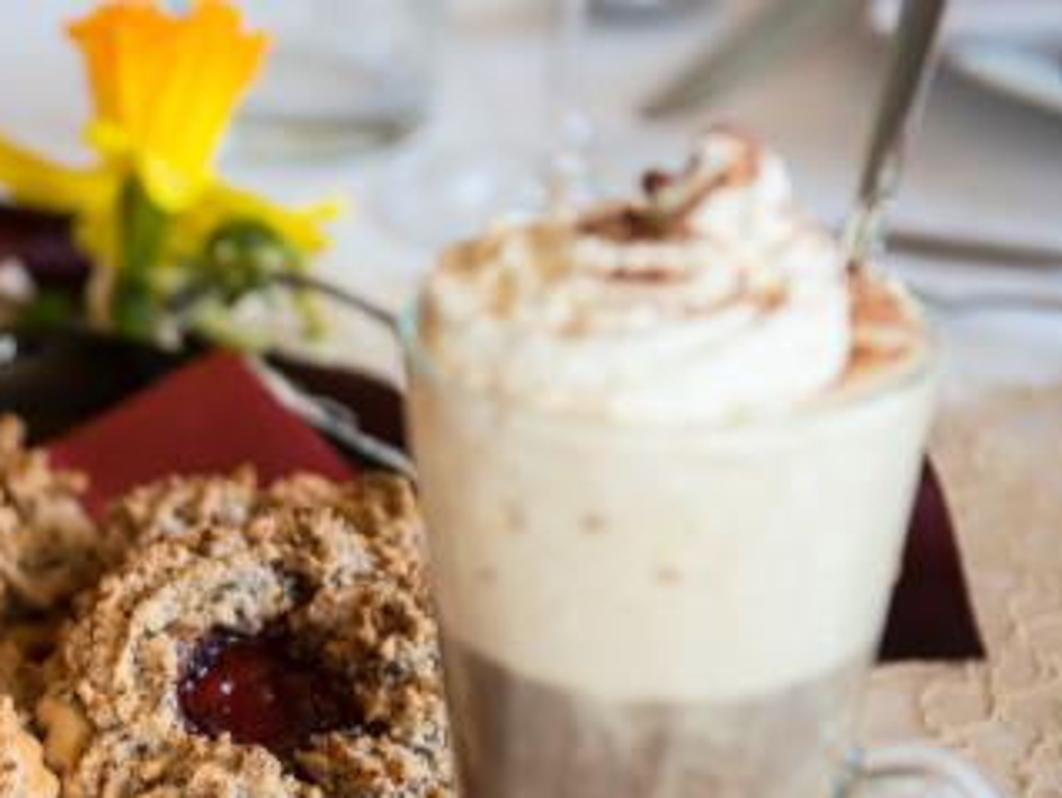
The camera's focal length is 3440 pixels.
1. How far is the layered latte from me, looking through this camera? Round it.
Roughly 18 inches
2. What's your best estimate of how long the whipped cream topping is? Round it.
Roughly 2 inches
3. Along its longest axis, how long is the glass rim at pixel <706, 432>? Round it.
Roughly 3 inches
